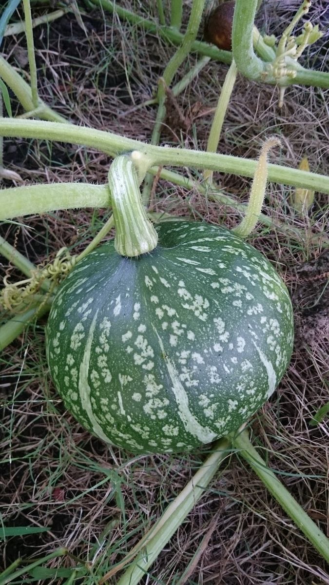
Work out how far the green pumpkin is from the camera's viewpoint. (in millimetres)
=> ~494 mm
Work out how far the pale green stem at (221, 113) is from the camera's viewpoint. (in millimetres)
=> ~632 mm
Work out how far the pumpkin stem at (129, 210) is from the camera's viewpoint. (in millimetres)
=> ~488 mm
